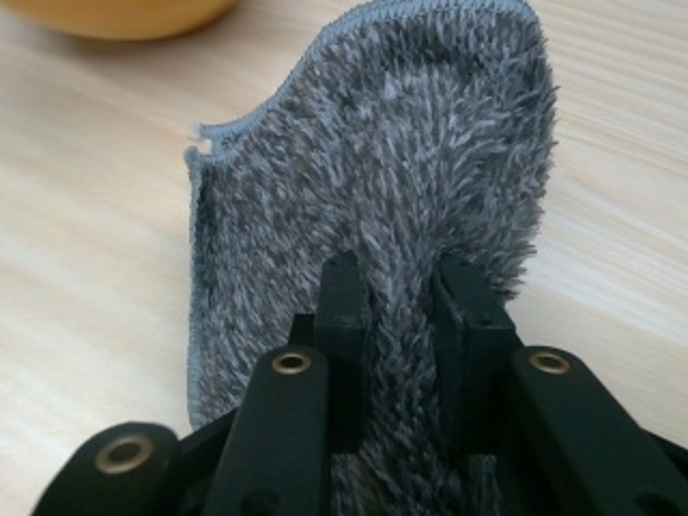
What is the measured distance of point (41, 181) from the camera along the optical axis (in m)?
0.20

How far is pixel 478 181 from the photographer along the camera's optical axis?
0.10 m

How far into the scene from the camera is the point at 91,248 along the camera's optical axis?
0.610 ft

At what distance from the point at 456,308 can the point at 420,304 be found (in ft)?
0.04

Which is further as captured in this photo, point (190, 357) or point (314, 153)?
point (190, 357)

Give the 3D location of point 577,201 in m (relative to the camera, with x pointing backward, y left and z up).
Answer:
(-0.191, -0.097, 0.024)

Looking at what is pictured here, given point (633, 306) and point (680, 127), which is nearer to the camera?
point (633, 306)

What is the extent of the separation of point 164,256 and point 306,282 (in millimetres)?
91

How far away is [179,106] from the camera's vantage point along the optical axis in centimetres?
21.2

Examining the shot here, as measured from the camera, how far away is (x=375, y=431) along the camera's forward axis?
8.9cm

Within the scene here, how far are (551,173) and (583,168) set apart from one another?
1.5cm

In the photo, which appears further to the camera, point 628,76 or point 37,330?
point 628,76

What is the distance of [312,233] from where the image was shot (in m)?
0.12

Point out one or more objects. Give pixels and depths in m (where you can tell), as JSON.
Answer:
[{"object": "plush toy", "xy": [115, 11]}, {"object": "table", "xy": [29, 267], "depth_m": 0.183}, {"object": "grey fuzzy cloth", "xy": [383, 162], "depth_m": 0.100}]

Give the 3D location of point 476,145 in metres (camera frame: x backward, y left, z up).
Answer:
(-0.102, -0.029, 0.025)

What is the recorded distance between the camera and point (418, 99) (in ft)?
0.34

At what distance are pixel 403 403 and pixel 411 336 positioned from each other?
0.041 feet

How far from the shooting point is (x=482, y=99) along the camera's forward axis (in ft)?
0.34
